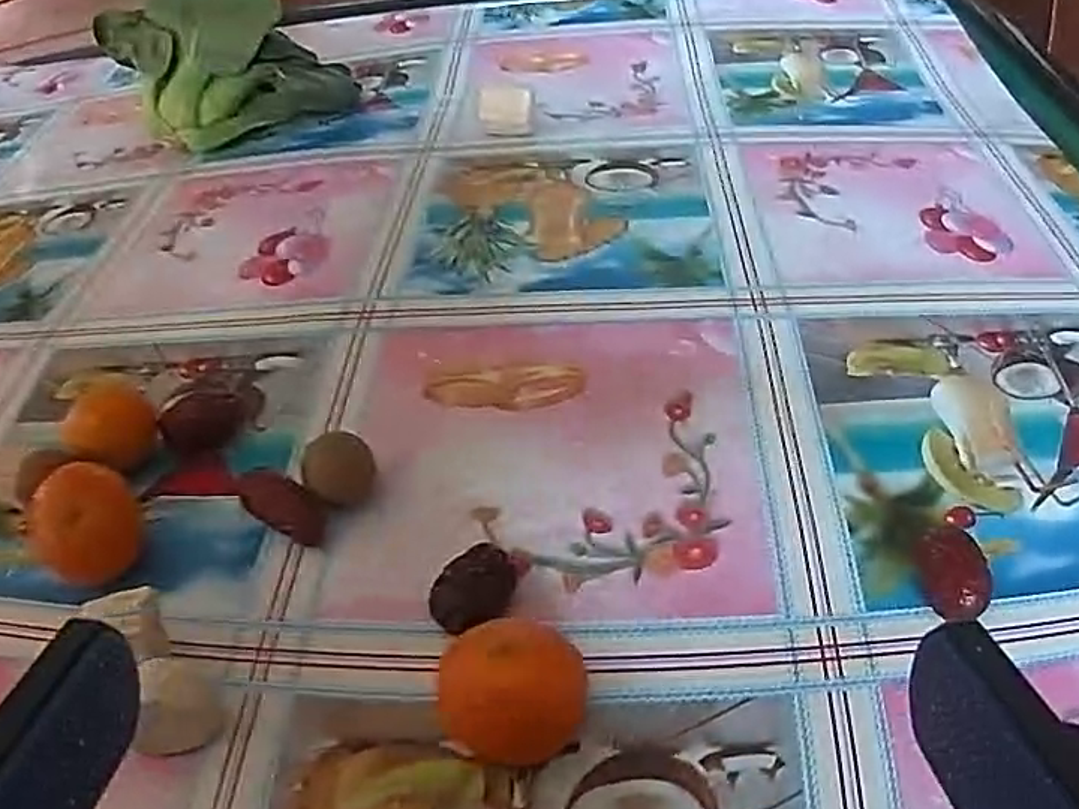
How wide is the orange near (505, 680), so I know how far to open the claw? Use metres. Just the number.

0.032

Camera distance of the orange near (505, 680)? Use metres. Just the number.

0.186

